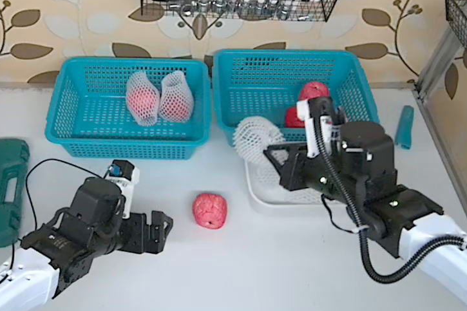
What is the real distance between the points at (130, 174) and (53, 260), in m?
0.22
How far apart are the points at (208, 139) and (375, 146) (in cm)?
45.6
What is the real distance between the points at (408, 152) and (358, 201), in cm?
55.0
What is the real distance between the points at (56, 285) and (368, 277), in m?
0.38
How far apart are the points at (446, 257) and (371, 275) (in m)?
0.09
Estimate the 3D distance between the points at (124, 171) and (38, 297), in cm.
25.4
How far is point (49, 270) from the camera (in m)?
0.57
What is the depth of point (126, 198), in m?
0.76
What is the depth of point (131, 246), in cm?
75.8
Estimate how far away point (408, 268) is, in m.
0.54
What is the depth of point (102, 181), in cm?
68.6
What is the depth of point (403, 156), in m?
1.09
